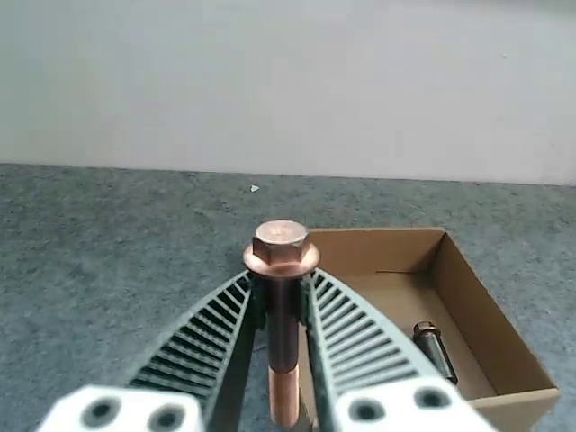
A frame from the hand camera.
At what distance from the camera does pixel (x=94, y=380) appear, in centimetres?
26.0

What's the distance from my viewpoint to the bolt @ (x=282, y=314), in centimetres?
11.8

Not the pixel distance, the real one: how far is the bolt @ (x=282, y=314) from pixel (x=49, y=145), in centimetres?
41.4

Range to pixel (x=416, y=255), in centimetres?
36.1

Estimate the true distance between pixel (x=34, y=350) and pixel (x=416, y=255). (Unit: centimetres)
30.1

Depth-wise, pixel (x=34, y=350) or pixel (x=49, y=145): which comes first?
pixel (x=34, y=350)

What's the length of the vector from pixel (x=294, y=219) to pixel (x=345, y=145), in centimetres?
11.8

